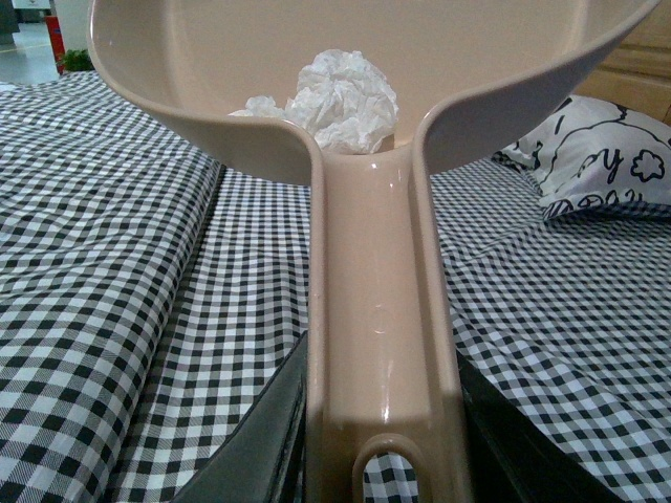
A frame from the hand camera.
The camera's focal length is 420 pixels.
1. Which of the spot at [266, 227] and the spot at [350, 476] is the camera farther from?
the spot at [266, 227]
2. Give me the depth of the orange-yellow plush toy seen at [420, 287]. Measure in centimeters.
no orange-yellow plush toy in view
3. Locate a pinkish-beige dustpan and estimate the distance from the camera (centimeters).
[377, 261], 10.2 centimetres
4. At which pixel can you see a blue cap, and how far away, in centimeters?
not visible
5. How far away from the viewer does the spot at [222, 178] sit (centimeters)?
~86.0 centimetres
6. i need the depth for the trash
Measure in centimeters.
~15.6 centimetres
